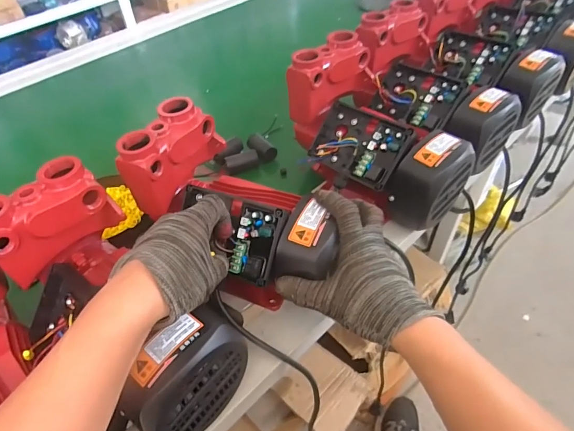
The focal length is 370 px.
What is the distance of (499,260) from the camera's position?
4.284 feet

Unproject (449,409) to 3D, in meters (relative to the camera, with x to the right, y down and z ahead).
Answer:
(0.129, 0.156, 0.309)

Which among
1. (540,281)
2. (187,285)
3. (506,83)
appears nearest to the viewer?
(187,285)

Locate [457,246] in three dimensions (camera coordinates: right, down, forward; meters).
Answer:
(0.607, 0.110, 1.390)

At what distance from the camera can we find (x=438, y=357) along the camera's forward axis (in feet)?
1.01

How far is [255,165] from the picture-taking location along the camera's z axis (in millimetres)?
651

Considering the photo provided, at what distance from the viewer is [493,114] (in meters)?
0.53

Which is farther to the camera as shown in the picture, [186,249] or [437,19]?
[437,19]

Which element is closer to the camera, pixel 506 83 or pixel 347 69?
pixel 347 69

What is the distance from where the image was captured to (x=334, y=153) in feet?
1.76

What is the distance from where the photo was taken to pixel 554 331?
1.19 metres

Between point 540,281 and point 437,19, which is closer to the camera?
point 437,19

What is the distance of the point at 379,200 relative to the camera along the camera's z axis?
0.53 m

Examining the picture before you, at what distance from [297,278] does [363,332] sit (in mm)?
81

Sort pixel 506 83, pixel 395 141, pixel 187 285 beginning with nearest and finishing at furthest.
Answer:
pixel 187 285, pixel 395 141, pixel 506 83

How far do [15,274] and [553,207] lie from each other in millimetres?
1681

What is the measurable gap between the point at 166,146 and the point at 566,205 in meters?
1.58

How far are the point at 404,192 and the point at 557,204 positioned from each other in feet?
4.28

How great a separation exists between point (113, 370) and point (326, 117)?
0.42 meters

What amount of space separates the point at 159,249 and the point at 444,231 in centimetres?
99.8

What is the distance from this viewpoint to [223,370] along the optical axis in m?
0.34

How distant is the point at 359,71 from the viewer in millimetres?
540

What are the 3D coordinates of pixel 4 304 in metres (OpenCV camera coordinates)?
(-0.306, 0.097, 0.377)
